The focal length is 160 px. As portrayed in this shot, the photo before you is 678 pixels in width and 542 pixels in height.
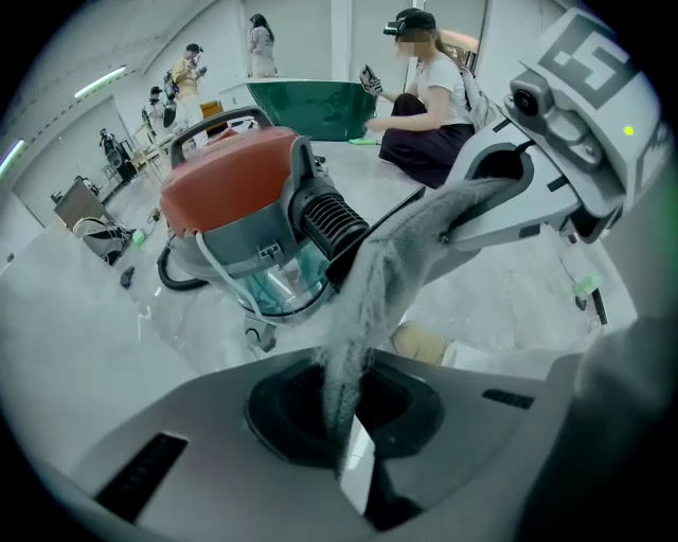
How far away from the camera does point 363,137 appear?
1252 mm

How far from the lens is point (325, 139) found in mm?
1231

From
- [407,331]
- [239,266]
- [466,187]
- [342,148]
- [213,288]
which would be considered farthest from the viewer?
[342,148]

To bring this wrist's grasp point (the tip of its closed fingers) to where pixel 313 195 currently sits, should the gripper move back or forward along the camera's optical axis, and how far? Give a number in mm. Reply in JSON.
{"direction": "forward", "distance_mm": 30}

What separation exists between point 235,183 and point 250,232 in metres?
0.05

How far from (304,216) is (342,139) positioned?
5.125ft

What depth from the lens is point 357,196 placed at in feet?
2.52

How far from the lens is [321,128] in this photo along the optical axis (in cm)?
114.0

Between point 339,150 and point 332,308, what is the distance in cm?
123.7

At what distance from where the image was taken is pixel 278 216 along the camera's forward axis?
165 millimetres

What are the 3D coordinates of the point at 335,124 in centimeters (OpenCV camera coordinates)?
(-1.7, -124.9, 109.6)

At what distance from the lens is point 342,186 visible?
2.671 ft

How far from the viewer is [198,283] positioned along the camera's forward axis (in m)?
0.52

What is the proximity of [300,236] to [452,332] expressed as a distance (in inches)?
21.46

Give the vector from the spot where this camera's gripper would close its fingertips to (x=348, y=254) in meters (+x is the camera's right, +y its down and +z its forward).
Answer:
(0.000, -0.065, 0.011)

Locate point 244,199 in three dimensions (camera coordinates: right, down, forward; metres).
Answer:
(-0.092, -0.069, 0.138)

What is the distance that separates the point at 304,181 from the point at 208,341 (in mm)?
582

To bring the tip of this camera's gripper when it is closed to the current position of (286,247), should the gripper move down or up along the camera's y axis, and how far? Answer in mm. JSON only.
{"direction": "up", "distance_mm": 80}

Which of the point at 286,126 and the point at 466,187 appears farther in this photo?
the point at 286,126

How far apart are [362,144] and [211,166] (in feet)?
5.03

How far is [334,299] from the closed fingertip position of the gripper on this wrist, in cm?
38.3

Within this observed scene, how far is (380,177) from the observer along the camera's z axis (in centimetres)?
88.1

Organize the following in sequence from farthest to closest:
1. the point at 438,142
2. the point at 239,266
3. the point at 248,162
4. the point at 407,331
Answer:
the point at 438,142 → the point at 407,331 → the point at 239,266 → the point at 248,162

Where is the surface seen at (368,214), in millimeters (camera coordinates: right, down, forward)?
(141, -250, 699)

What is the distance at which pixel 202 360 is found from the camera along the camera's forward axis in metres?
0.39

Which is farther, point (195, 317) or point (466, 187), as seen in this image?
point (195, 317)

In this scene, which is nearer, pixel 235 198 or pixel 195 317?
pixel 235 198
